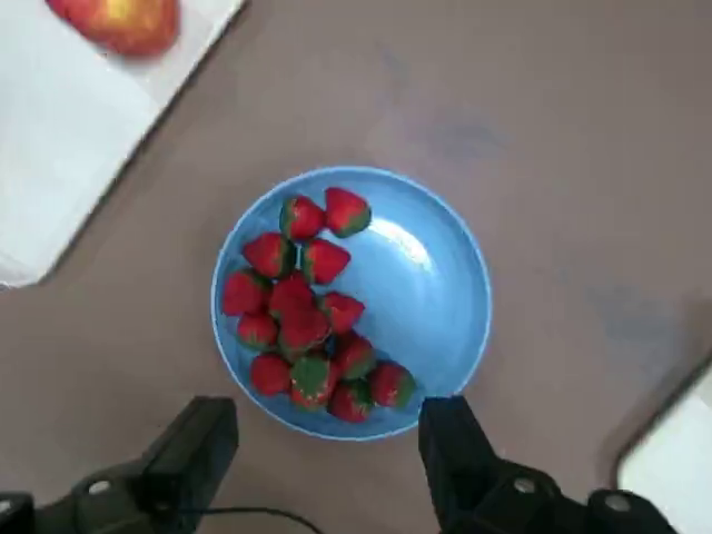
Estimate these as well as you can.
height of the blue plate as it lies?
2.4 centimeters.
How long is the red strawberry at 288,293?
3.1 centimeters.
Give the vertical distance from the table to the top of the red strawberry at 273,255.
3.0 centimeters.
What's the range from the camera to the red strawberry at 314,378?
28.4 centimeters.
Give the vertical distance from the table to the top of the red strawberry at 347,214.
3.1 centimeters.
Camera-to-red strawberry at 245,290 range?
29.7 centimeters.
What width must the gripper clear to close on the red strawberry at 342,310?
2.8 centimeters.
